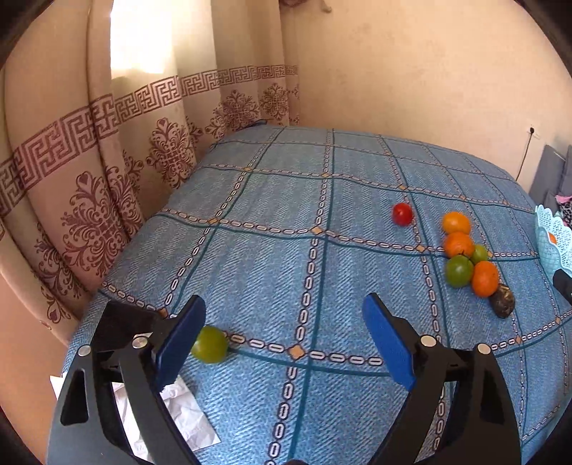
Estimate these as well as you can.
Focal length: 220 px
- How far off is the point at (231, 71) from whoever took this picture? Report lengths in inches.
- 18.8 in
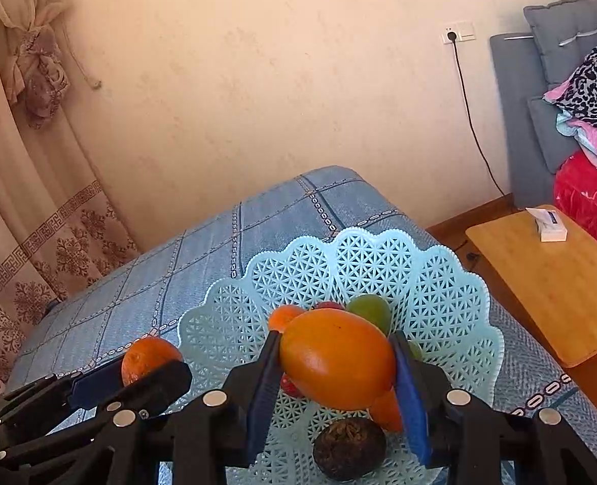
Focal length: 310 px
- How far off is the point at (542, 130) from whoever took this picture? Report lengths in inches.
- 35.7 in
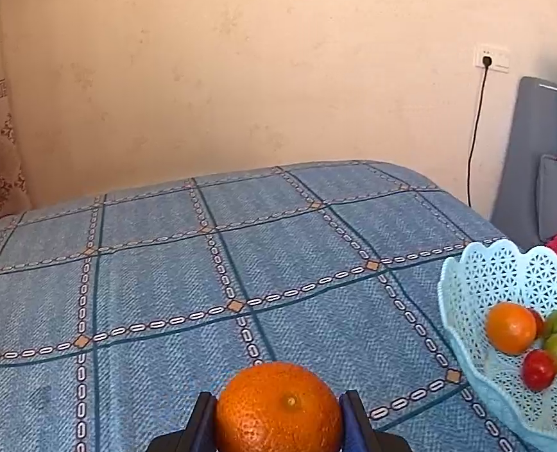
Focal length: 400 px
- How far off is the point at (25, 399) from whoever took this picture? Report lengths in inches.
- 8.5 in
